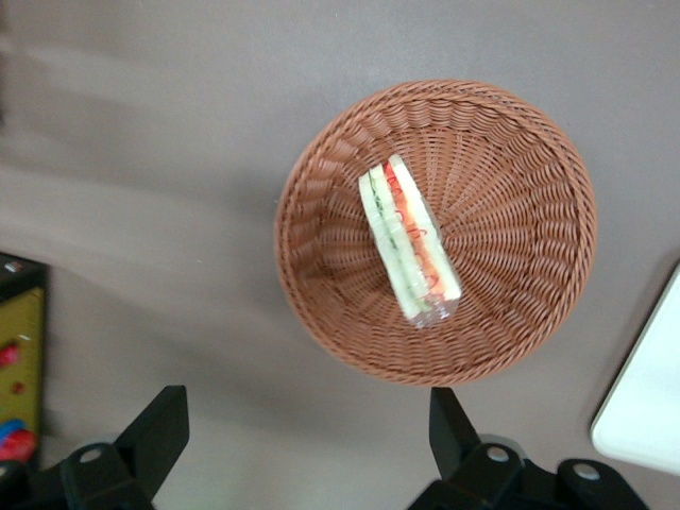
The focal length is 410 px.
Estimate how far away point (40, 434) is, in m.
0.542
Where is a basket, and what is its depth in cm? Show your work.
Location: (510, 139)
Edge pixels: (313, 335), (559, 130)
Apparent size = √((559 − 313)² + (335 − 130)²) = 320 px
True size ≈ 29.0 cm
Distance from the camera = focal length × true size / apparent size = 410 × 29.0 / 320 = 37.2 cm
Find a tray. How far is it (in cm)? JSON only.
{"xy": [648, 408], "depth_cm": 47.4}
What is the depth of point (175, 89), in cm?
40.5
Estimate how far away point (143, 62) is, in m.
0.399
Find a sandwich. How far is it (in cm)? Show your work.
Location: (409, 239)
Edge pixels: (378, 253), (437, 229)
Apparent size = √((437 − 378)² + (253 − 229)²) = 64 px
True size ≈ 5.2 cm
Distance from the camera = focal length × true size / apparent size = 410 × 5.2 / 64 = 33.3 cm
